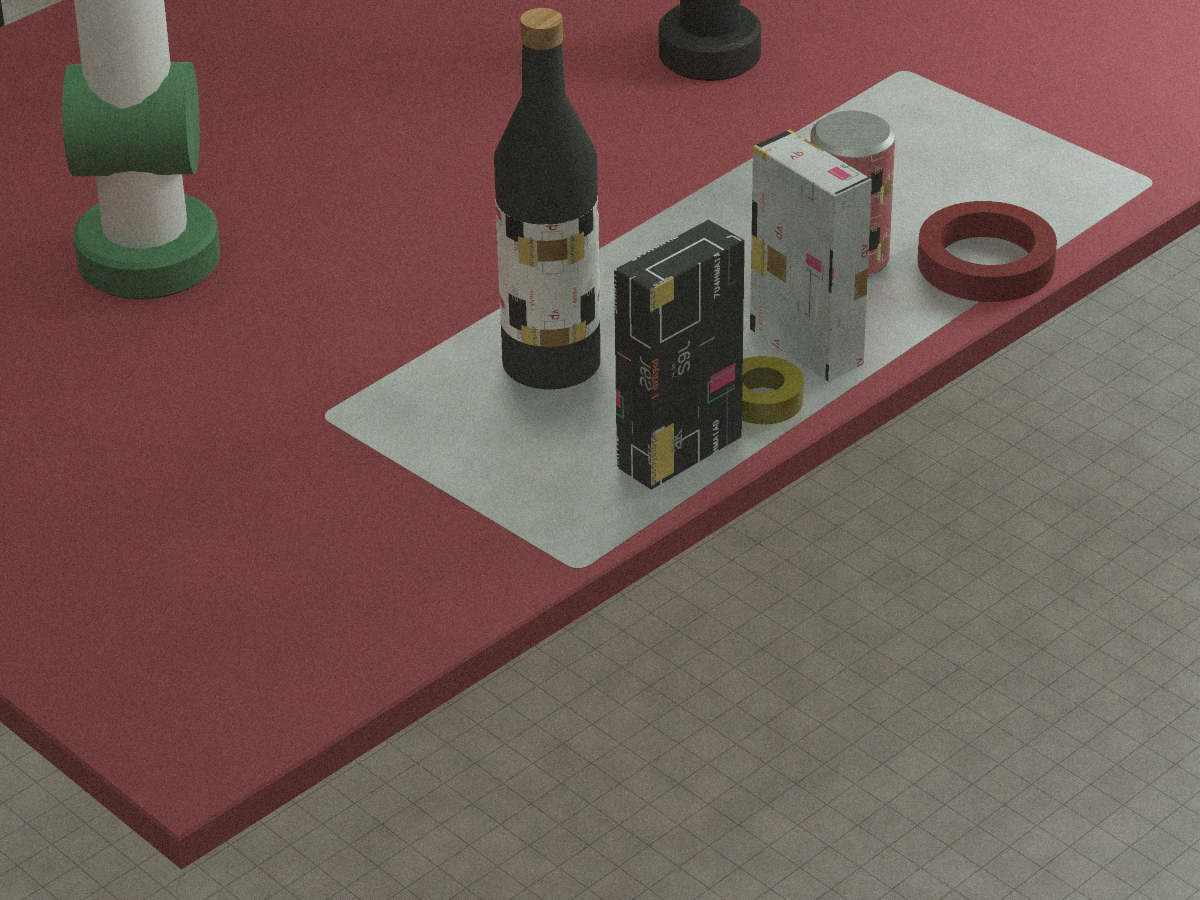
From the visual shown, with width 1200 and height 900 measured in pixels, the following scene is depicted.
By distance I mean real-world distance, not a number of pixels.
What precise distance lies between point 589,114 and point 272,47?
1.011 ft

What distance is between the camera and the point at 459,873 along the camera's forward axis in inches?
129.58

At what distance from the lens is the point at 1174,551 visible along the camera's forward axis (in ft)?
12.104

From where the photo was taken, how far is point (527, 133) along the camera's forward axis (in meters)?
2.316

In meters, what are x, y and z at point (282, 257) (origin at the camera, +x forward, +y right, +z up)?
(2.586, -0.257, 0.156)

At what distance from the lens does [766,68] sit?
110.69 inches

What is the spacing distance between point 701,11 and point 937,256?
1.242 feet

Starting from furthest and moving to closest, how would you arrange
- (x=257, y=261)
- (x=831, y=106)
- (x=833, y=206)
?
(x=831, y=106) > (x=257, y=261) > (x=833, y=206)

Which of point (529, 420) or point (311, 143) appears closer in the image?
point (529, 420)

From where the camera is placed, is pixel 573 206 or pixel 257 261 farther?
pixel 257 261

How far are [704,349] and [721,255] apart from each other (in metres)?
0.076

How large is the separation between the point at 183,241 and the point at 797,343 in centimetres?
49.9

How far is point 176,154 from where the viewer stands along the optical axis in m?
2.473

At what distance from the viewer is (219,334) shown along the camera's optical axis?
8.206ft

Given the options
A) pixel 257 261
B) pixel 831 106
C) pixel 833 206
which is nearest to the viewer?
pixel 833 206

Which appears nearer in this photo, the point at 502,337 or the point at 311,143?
the point at 502,337

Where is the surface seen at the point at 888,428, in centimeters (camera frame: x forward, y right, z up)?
(388.5, 35.1, 2.6)

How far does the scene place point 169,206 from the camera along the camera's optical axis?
8.286ft

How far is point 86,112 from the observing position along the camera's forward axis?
8.069ft

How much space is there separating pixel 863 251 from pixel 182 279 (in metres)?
0.550

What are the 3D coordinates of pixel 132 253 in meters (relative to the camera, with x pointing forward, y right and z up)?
(2.531, -0.370, 0.156)

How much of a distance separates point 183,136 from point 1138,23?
909 millimetres

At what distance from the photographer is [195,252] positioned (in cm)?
253.6
